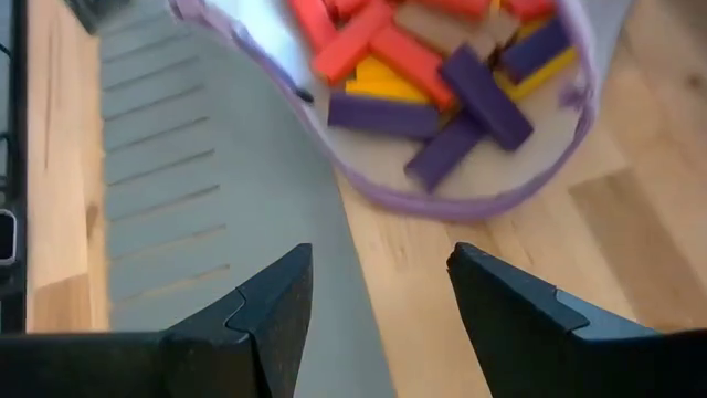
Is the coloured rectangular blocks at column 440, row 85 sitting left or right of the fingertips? right
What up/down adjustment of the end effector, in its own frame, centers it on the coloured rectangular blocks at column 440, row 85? up by 4.3 cm
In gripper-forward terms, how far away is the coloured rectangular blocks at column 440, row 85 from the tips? 15.9 cm
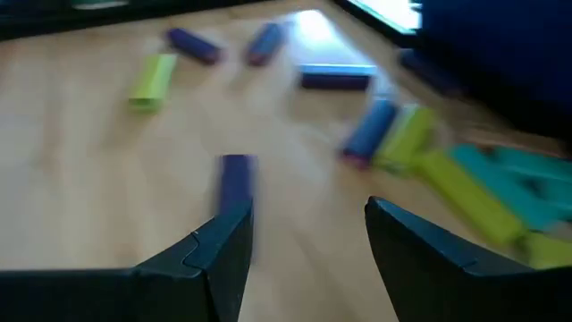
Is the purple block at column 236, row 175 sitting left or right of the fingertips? left
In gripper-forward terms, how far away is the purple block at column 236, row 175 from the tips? 8.3 cm
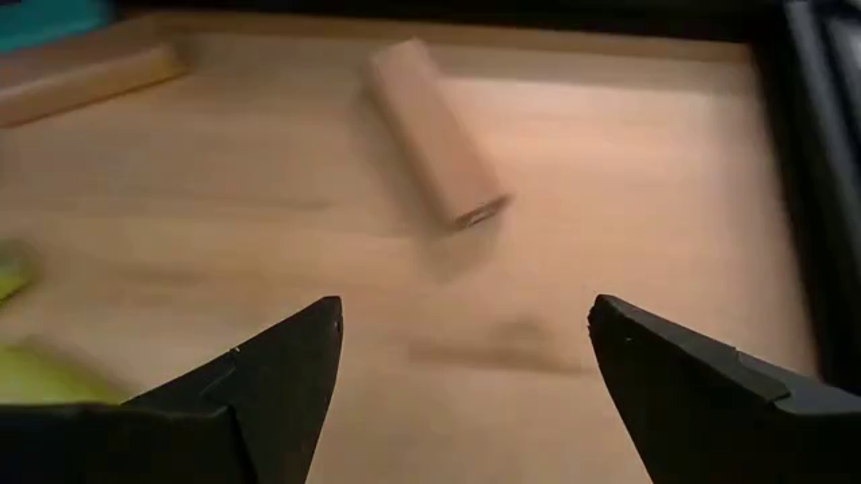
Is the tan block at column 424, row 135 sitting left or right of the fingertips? left
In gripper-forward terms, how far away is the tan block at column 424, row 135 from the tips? 7.0 cm
